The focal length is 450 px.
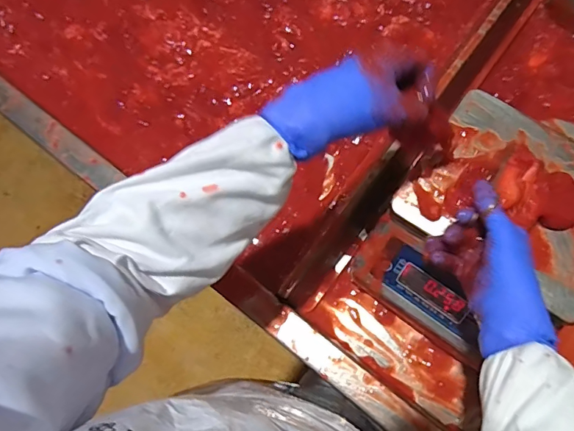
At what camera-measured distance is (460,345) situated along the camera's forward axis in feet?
1.652

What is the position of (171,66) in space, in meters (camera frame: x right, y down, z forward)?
(-0.167, -0.219, 0.684)

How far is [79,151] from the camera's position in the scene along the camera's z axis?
2.175ft

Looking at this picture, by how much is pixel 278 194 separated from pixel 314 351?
24.5cm

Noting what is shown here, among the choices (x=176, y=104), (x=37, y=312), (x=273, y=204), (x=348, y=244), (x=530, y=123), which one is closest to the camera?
(x=37, y=312)

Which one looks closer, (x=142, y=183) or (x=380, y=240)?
(x=142, y=183)

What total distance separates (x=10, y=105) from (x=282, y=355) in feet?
2.989

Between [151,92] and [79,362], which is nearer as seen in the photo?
[79,362]

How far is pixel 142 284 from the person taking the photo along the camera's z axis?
1.097 feet

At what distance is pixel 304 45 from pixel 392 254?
1.165 ft

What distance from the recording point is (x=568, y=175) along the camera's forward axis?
0.454 meters

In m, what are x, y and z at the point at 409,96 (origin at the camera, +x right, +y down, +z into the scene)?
(0.108, -0.104, 0.383)

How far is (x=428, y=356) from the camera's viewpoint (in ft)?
1.779

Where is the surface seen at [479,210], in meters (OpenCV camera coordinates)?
(0.178, -0.004, 0.397)

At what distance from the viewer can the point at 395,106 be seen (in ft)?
1.203

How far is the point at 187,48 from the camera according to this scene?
687mm

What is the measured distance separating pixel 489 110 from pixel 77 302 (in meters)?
0.456

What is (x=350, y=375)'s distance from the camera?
51.1 centimetres

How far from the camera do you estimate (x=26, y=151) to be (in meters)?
1.653

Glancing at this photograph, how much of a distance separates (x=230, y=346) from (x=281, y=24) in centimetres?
93.9

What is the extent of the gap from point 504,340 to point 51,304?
1.048 feet

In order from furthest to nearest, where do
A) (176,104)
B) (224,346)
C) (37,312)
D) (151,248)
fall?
(224,346)
(176,104)
(151,248)
(37,312)
